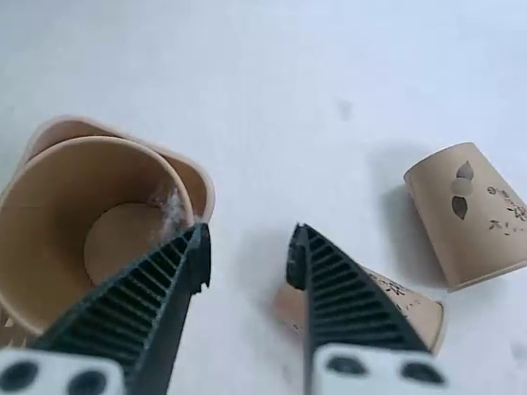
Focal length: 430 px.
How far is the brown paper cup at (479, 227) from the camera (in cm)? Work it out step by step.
Actual span: about 7.9 cm
Endpoints: (446, 148), (499, 274)
Span in the image = sqrt((499 - 446)^2 + (274 - 148)^2) = 137 px
Distance from the camera = focal length * actual span / span in the image = 430 * 7.9 / 137 = 24.8 cm
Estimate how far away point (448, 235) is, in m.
0.263
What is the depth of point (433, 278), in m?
0.303
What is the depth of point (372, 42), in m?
0.350
